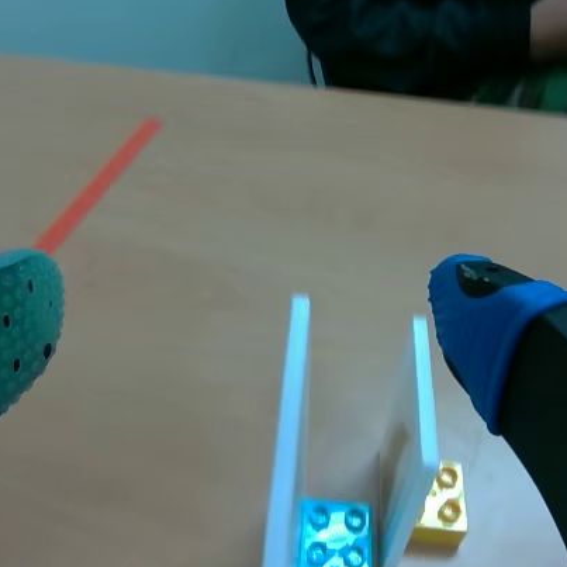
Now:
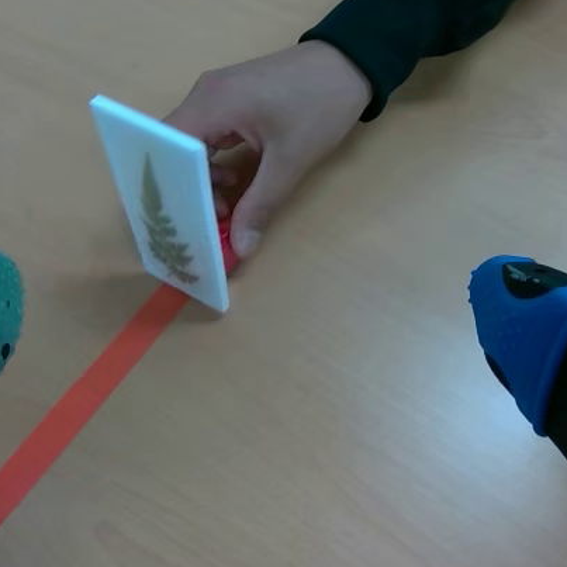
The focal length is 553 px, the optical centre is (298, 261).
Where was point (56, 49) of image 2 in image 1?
out of view
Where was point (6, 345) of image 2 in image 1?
on the gripper
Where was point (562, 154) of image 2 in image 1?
[216, 303]
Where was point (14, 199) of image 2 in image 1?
out of view
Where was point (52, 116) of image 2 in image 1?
out of view
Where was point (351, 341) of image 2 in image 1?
out of view
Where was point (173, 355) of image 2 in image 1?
out of view
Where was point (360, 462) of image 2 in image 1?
out of view
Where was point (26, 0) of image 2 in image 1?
out of view
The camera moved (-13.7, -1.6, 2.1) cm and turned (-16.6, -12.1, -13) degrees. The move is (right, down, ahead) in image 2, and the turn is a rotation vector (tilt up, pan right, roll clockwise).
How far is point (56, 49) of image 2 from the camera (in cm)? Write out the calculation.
Match in image 1: out of view, so can't triangulate
Depth ≈ 42.2 cm
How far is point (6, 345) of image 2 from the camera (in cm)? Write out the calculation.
Match in image 1: it moves with the camera, so can't triangulate
Depth ≈ 10.6 cm
